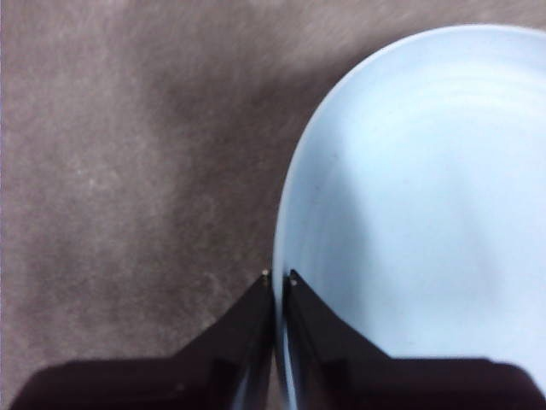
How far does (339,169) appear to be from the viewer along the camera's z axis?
162mm

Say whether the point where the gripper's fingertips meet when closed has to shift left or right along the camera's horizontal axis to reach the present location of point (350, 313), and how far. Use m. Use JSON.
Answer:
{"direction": "right", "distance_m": 0.027}

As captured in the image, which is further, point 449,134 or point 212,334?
point 449,134

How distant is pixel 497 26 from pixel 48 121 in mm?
206

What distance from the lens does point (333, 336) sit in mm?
87

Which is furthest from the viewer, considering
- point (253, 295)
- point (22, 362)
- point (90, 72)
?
point (90, 72)

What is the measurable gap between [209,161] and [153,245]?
0.147 ft

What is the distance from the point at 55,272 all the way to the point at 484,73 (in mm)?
210

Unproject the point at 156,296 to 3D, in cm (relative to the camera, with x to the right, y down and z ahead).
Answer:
(-5.2, 3.9, 16.5)

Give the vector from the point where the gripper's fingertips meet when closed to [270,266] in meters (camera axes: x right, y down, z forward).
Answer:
(-0.005, -0.003, 0.045)

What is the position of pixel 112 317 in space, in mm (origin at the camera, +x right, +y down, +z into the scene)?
(-70, 47, 163)

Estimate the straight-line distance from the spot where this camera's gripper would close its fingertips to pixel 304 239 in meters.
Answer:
0.032

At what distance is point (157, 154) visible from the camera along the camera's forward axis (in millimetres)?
178

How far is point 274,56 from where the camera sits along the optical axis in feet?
0.623

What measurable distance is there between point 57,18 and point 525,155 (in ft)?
0.766

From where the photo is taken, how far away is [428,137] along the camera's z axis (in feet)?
0.573

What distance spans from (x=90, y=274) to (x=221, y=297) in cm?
5.7

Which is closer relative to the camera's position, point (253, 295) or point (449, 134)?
point (253, 295)

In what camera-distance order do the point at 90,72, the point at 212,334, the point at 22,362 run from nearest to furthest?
the point at 212,334
the point at 22,362
the point at 90,72

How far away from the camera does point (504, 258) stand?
6.56 inches

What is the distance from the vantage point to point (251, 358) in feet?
0.275

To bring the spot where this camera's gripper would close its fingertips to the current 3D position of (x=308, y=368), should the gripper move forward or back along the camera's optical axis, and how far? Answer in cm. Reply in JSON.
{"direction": "back", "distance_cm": 3.8}

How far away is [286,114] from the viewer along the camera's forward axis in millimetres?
184

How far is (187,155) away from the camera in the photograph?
17.9 cm

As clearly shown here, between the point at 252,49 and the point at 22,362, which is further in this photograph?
the point at 252,49

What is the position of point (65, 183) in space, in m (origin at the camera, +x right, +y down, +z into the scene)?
(-0.096, -0.010, 0.175)
